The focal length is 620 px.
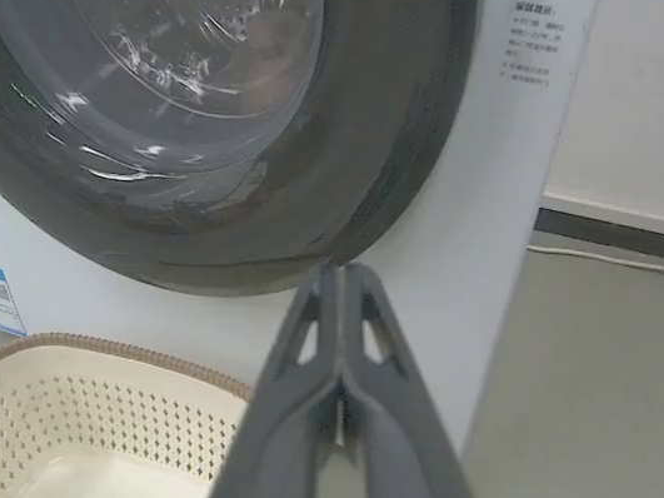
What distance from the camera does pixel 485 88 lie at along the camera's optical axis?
0.38 meters

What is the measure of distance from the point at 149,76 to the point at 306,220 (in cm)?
20.1

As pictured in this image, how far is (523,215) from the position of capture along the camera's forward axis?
420 mm

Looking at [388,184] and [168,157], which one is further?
[168,157]

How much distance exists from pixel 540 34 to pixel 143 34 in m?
0.31

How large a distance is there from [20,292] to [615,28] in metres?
0.82

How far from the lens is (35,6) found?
49.6cm

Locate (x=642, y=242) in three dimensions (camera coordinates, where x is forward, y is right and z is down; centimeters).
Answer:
(96.9, 49.1, -1.1)

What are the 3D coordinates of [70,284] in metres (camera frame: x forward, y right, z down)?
(0.647, -0.279, 0.038)

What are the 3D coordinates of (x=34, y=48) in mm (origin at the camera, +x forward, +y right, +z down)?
(512, -253, -171)

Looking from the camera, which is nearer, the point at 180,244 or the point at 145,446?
the point at 180,244

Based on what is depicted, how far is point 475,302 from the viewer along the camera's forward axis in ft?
1.56

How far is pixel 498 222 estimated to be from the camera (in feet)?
1.41

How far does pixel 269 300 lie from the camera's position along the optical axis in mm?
558

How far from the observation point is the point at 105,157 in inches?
20.09

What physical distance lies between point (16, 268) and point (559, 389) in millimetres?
658

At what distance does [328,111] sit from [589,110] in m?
0.64

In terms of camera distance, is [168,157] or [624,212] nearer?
[168,157]

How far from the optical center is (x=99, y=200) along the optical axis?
0.50 metres

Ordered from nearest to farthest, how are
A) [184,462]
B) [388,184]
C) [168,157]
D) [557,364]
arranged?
1. [388,184]
2. [168,157]
3. [184,462]
4. [557,364]

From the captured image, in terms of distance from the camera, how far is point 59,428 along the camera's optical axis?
2.081ft

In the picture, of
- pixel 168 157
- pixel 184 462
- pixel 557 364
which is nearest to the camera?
pixel 168 157

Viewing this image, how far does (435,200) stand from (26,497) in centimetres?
50.8
